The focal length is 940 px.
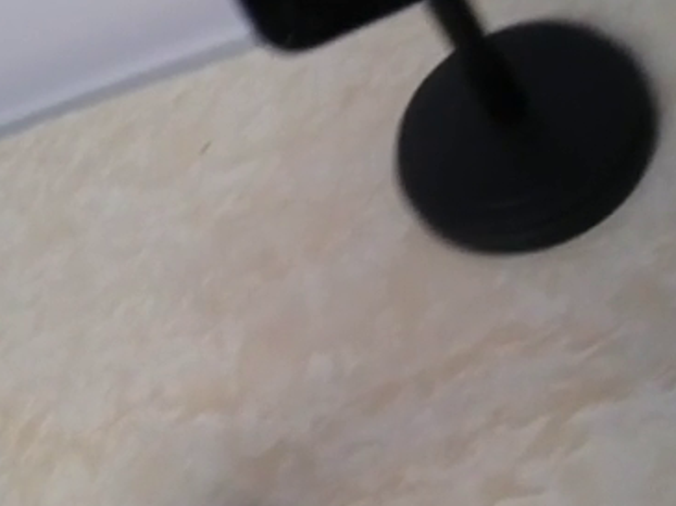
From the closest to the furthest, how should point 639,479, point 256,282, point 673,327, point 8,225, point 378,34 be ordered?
1. point 639,479
2. point 673,327
3. point 256,282
4. point 378,34
5. point 8,225

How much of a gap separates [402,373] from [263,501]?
0.076 meters

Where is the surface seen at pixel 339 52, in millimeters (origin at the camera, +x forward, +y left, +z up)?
(486, -1, 104)

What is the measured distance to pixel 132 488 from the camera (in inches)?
15.92

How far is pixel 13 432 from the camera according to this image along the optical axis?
0.459 metres

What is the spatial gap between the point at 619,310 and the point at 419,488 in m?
0.099

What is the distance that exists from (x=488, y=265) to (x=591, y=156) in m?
0.060

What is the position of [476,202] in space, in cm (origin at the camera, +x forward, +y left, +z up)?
(37.8, -5.6, 2.0)

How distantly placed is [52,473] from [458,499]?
207 mm

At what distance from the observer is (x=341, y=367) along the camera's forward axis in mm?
385

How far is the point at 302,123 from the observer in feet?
1.547

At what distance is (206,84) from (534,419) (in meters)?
0.286

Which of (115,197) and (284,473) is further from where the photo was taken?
(115,197)

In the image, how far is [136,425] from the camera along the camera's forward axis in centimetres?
42.2

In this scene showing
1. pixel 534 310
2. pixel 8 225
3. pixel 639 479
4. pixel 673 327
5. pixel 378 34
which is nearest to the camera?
pixel 639 479

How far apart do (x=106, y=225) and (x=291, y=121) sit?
11.8 centimetres

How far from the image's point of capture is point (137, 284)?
0.469 metres

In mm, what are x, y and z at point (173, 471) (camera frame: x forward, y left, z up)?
(399, 72, -95)

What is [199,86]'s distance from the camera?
1.735ft

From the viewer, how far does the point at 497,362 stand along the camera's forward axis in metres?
0.352

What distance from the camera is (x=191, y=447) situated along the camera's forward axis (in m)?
0.401

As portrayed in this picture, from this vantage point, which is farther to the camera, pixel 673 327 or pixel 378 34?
pixel 378 34

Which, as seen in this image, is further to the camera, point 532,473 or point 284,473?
point 284,473
